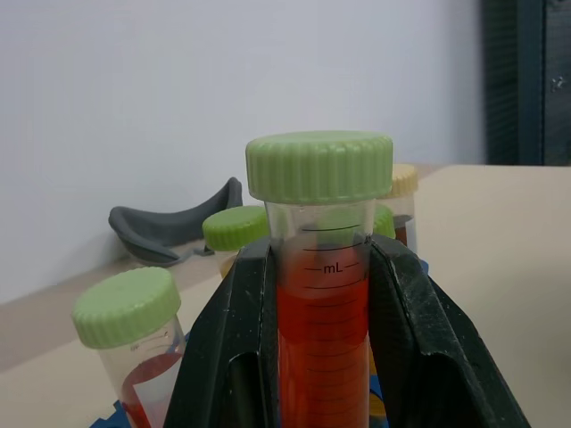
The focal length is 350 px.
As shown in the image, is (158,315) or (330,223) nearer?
(330,223)

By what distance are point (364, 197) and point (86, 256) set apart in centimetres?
51.5

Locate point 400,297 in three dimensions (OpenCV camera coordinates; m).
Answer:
(0.022, 0.016, 0.067)

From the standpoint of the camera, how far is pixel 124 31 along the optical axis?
0.48 meters

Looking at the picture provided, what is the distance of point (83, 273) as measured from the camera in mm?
481

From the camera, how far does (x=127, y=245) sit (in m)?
0.45

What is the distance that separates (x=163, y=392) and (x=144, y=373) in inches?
0.45

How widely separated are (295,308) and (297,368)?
0.02 meters

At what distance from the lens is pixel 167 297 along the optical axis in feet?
0.42

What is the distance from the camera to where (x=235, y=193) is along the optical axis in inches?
19.02

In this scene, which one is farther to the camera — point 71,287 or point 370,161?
point 71,287

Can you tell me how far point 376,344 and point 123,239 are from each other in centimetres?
42.9

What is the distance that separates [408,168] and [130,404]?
0.574ft

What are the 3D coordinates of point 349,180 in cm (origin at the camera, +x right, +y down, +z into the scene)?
(1.2, -0.6, 6.8)

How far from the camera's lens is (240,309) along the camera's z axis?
0.07 meters

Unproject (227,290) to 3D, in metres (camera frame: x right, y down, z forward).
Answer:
(-0.012, 0.016, 0.072)

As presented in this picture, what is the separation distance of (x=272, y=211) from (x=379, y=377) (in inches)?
1.72

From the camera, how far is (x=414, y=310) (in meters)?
0.06

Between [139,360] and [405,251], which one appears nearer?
[405,251]

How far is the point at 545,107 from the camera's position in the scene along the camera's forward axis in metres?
1.03

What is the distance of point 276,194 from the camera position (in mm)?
72

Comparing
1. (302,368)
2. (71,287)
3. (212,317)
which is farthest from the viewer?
(71,287)

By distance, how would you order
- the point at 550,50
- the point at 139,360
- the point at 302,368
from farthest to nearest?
the point at 550,50, the point at 139,360, the point at 302,368
